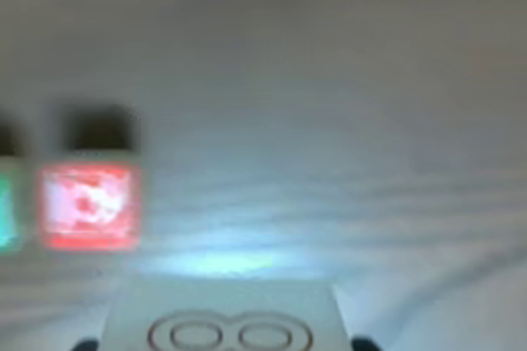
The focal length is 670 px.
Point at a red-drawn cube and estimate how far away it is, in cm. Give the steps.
Pixel: (90, 203)
Edge pixels: (41, 206), (139, 206)
Apparent size = 139 - 41 = 98 px
Physical size ~ 3.5 cm
Distance = focal length * physical size / apparent size = 670 * 3.5 / 98 = 23.9 cm
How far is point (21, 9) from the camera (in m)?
0.254
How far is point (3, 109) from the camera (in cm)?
26.0
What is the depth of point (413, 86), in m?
0.255
